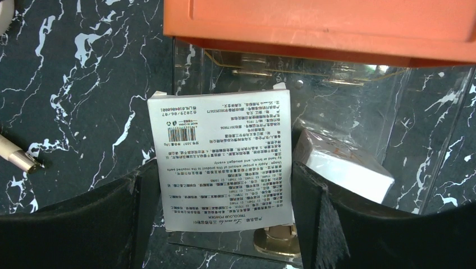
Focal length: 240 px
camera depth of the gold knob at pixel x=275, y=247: 17 cm
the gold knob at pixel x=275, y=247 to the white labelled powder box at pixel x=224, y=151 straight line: 9 cm
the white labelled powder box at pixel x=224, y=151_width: 7 cm
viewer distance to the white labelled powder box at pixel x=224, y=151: 13 cm
